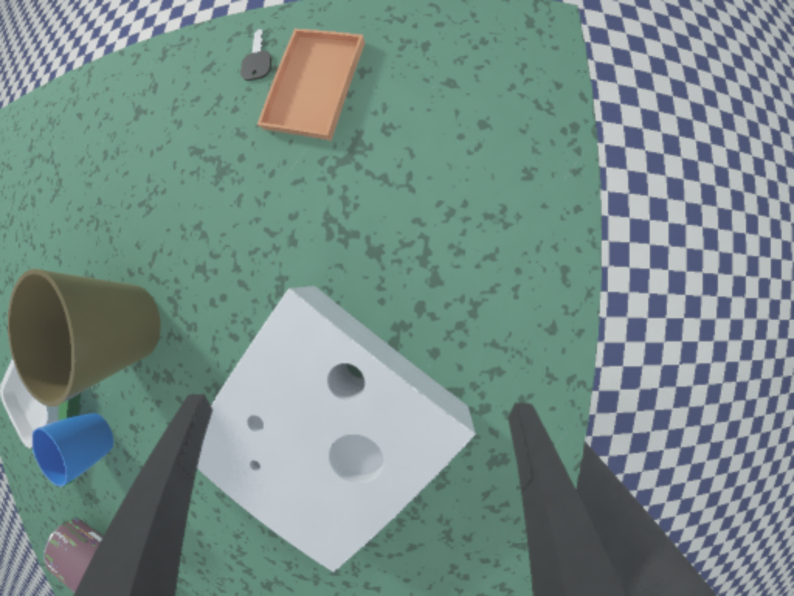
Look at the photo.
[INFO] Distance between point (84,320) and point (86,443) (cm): 13.9
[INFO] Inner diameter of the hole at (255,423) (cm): 1.1
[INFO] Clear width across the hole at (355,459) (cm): 3.0
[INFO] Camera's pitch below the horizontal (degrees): 84
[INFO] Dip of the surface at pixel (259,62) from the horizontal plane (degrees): 1
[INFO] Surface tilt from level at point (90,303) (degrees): 82
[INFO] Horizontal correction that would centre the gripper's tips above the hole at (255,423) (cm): 7.9
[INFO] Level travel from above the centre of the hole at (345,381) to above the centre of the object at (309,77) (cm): 18.5
